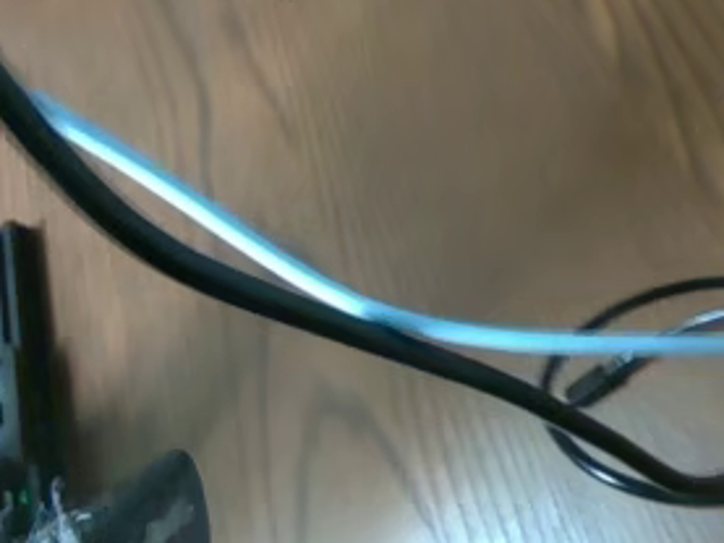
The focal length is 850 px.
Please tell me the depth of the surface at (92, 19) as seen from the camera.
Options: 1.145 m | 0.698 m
0.698 m

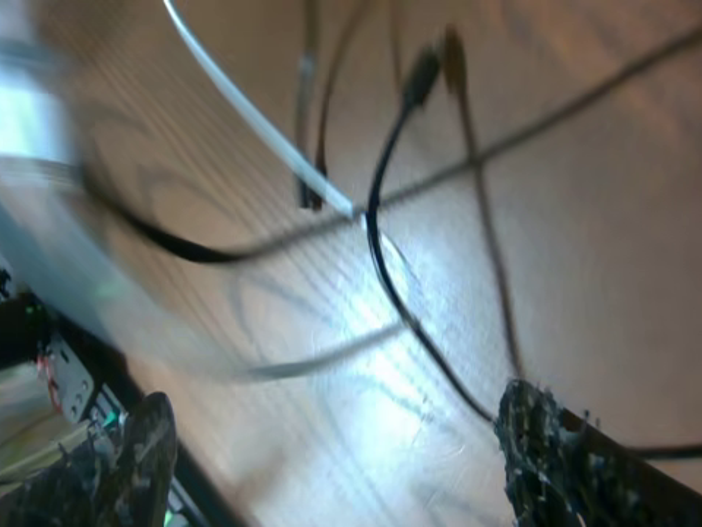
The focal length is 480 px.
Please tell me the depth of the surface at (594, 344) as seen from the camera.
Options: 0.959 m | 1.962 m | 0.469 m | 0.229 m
0.229 m

